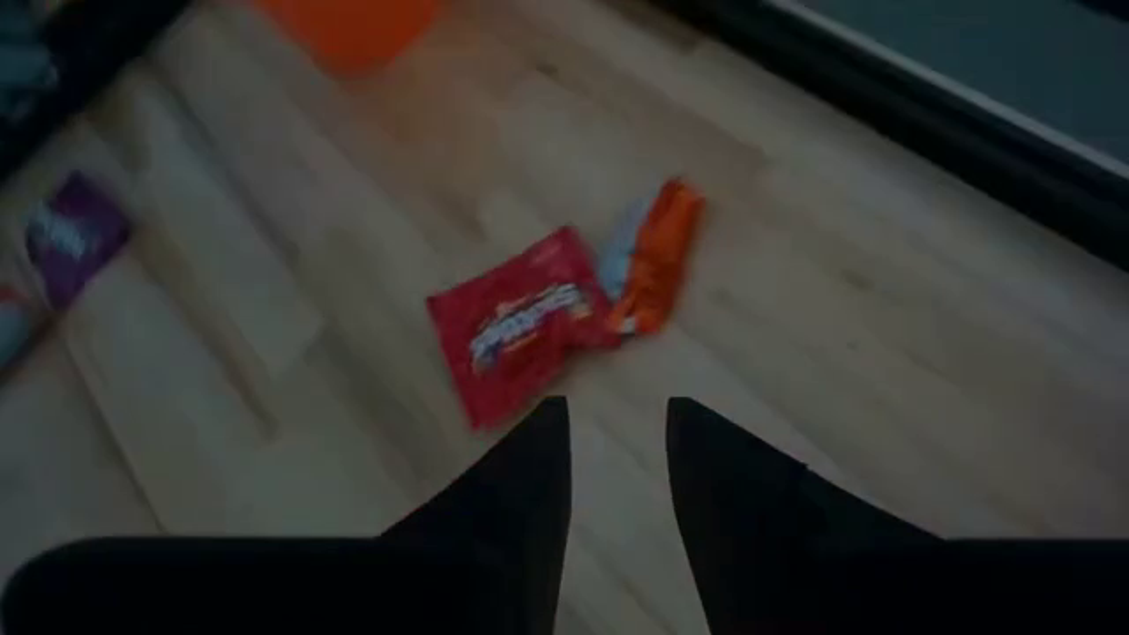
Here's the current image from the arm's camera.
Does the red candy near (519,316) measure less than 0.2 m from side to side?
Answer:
Yes.
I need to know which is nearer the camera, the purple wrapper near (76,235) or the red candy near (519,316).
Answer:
The red candy.
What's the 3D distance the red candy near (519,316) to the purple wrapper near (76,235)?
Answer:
32.0 cm.
